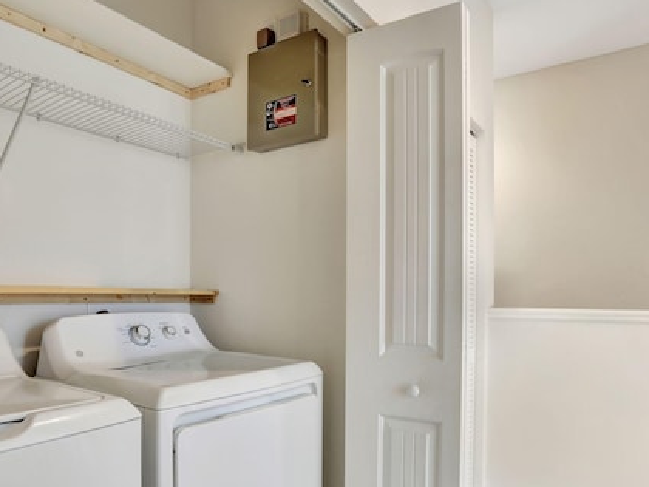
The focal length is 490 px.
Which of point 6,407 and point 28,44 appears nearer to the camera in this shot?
point 6,407

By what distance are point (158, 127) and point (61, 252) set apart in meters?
0.60

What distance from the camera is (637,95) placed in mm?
3374

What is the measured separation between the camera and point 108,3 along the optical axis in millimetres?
2085

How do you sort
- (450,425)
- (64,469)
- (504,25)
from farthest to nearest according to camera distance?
(504,25) > (450,425) > (64,469)

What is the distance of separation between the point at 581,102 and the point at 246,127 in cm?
262

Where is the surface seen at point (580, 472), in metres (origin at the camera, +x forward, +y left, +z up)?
(2.43, -1.29, -1.15)

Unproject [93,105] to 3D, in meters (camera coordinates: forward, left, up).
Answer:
(1.74, 0.80, 0.47)

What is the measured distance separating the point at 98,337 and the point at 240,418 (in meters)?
0.67

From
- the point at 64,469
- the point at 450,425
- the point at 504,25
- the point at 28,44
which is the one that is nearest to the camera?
the point at 64,469

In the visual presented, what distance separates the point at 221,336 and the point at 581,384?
71.2 inches

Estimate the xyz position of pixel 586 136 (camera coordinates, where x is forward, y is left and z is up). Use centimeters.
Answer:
(352, -183, 74)

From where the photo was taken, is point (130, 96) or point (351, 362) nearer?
point (351, 362)

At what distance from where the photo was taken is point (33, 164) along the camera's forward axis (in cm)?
174

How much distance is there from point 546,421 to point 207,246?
76.6 inches

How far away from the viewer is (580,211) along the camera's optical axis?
352cm

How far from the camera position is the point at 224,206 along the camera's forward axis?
216 cm

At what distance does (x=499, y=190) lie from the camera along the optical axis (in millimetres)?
3862

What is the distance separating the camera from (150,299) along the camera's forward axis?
2062 mm

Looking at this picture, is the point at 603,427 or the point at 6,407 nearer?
the point at 6,407

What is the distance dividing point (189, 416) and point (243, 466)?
230mm

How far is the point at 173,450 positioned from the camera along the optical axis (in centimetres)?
120

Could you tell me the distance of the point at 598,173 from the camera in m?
3.46
